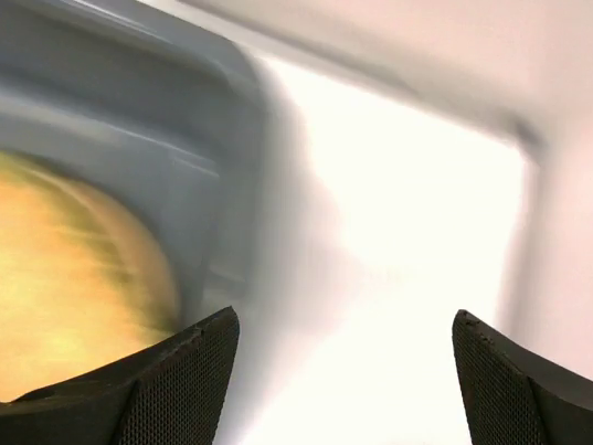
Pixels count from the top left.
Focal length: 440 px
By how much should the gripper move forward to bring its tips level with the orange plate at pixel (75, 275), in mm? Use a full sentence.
The axial distance from the jaws to the orange plate at pixel (75, 275) is 110 mm.
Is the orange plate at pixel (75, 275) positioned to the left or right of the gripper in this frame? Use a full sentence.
Measured against the claw, the orange plate at pixel (75, 275) lies left.
